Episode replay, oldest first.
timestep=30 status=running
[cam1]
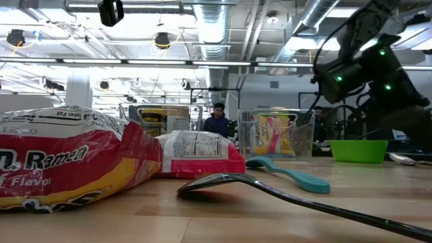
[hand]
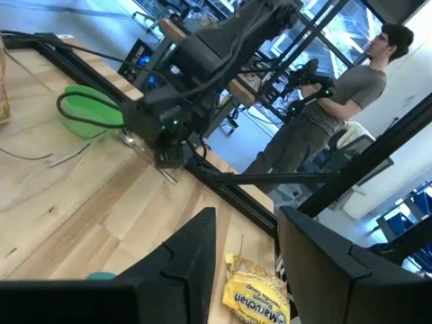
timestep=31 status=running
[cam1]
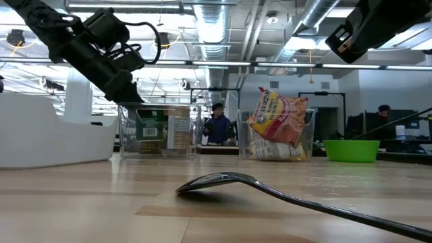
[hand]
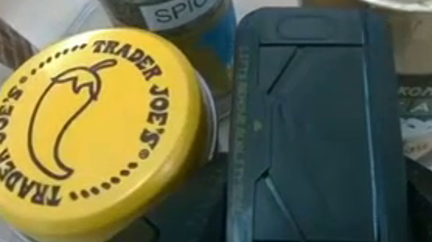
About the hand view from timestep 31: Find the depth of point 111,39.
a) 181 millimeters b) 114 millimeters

b

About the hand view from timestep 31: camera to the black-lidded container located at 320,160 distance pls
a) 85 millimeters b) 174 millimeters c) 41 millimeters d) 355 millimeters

a

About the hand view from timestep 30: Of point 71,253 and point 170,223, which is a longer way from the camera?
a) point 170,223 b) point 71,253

a

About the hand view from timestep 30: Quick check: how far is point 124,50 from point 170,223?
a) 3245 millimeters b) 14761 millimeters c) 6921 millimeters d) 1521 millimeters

a

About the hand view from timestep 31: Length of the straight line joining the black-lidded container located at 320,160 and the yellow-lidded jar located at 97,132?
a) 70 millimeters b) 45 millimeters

b

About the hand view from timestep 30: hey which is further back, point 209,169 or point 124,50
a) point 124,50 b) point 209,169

a

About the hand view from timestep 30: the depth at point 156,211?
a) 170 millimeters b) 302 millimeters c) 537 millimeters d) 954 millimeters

c

